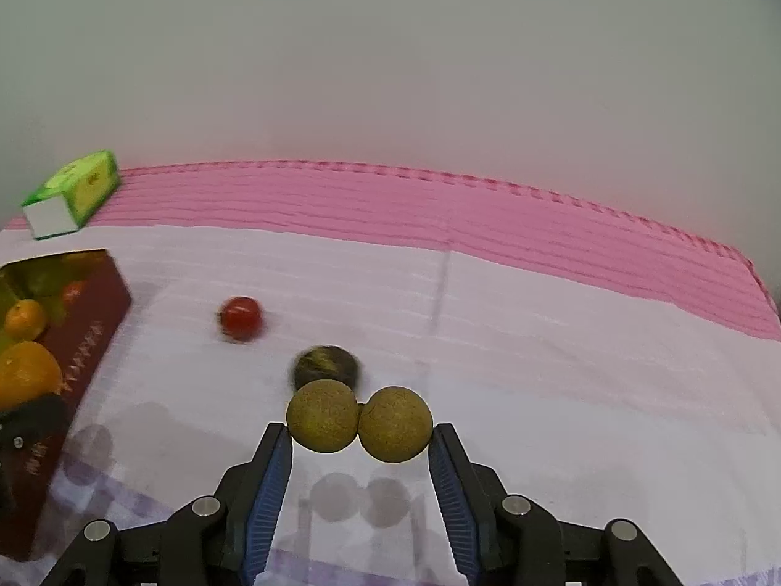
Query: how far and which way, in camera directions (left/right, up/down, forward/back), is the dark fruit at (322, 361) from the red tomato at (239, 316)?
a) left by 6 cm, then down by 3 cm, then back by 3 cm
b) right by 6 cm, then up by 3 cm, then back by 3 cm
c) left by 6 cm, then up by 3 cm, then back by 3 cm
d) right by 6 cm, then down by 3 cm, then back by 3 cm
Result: d
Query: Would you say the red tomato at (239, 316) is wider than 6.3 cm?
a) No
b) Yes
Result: a
